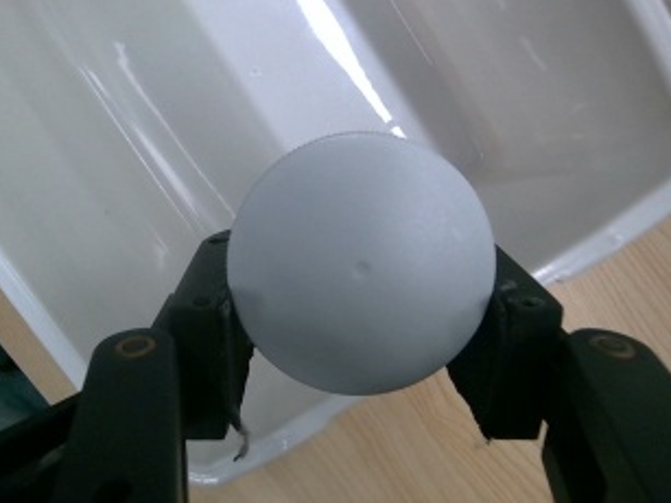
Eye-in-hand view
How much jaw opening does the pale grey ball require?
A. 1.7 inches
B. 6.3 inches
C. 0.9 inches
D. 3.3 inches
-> A. 1.7 inches
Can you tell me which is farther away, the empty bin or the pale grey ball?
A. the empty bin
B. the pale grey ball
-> A. the empty bin
